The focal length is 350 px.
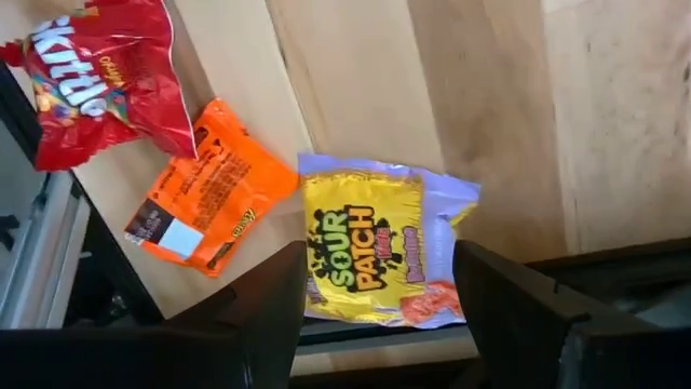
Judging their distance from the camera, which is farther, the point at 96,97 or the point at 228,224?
the point at 228,224

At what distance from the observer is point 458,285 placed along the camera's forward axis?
0.10 meters

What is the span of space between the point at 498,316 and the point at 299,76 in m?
0.11

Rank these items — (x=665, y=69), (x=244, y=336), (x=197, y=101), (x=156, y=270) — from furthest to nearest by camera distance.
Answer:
(x=156, y=270) > (x=197, y=101) > (x=665, y=69) > (x=244, y=336)

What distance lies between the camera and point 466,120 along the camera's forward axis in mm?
141

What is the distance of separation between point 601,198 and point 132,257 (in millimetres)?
240

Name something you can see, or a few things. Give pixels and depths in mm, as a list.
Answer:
- yellow packet (371,251): 146 mm
- orange packet (211,200): 159 mm
- red packet (93,75): 127 mm

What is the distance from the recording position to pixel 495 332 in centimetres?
8.1

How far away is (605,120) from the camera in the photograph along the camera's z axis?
132 mm

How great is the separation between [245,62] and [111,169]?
0.10m

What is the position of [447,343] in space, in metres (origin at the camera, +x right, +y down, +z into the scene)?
(0.050, 0.078, 0.184)

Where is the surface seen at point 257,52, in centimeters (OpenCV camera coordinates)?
(-3.9, -5.8, 14.3)

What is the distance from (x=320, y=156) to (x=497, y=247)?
0.09m

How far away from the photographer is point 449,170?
15.0cm

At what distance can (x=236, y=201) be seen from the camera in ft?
0.52

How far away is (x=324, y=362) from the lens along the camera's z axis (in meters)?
0.21

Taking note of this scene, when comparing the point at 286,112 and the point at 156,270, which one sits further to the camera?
the point at 156,270

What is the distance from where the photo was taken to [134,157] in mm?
173
